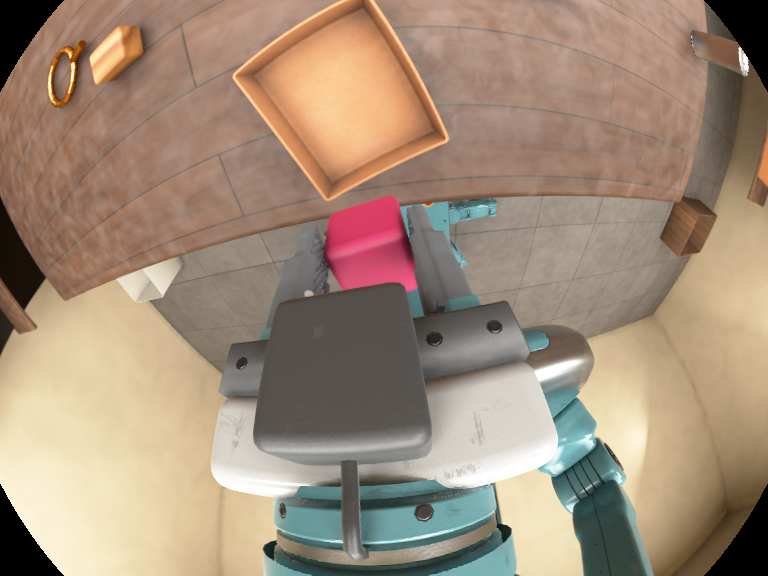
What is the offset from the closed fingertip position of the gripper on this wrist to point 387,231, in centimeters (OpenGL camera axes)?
(1.3, -0.2, 1.7)

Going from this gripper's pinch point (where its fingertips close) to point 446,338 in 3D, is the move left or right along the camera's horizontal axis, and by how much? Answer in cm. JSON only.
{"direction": "right", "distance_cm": 2.8}

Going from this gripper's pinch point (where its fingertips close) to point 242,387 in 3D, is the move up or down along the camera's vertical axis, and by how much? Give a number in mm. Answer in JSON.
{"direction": "down", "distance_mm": 62}

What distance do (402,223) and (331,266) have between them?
4.7cm

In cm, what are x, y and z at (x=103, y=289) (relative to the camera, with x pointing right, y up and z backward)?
(-192.2, -1.0, -102.6)

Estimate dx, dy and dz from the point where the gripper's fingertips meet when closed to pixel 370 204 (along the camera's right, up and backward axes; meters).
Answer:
(0.002, 0.022, -0.009)

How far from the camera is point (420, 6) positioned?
0.514ft

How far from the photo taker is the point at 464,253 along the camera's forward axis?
1.398 meters

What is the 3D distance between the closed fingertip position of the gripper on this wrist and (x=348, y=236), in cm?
1.4

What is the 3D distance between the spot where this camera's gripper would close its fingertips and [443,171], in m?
0.213

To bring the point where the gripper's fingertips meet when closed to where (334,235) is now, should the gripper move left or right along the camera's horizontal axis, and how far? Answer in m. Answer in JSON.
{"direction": "left", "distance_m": 0.018}

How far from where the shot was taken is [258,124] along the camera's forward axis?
243mm

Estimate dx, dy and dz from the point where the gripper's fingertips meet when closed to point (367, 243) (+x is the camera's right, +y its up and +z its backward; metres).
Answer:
(0.002, -0.008, 0.016)

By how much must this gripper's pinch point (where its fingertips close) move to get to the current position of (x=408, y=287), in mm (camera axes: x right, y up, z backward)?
(27, -32, -10)

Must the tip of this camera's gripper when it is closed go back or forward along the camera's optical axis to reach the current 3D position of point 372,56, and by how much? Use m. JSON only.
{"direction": "forward", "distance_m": 0.044}

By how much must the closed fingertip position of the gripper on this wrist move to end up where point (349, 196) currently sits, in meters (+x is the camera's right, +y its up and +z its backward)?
(-0.034, 0.089, -0.172)

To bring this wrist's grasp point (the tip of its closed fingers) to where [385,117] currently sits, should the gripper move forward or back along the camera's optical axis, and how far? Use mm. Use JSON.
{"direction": "forward", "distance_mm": 97}

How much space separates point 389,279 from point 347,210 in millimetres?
55

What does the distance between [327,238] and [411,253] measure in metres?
0.051

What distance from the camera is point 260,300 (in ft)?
5.112
